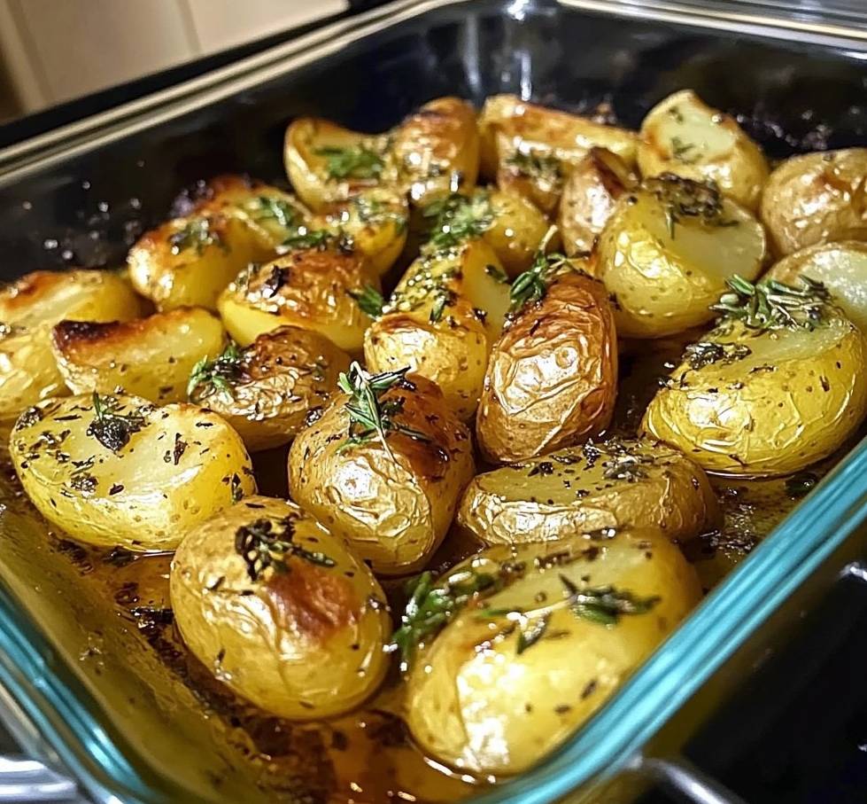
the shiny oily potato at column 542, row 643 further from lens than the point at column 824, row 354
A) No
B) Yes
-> A
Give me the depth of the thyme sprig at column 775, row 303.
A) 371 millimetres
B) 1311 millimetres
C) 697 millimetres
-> A
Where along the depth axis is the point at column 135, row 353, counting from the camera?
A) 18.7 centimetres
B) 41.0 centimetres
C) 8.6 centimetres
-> B
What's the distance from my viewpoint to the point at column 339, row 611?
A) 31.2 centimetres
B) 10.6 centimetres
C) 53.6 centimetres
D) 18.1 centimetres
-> A
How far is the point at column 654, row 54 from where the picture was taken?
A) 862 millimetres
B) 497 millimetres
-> B
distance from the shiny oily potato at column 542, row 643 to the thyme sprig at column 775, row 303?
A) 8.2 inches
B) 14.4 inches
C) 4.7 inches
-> C
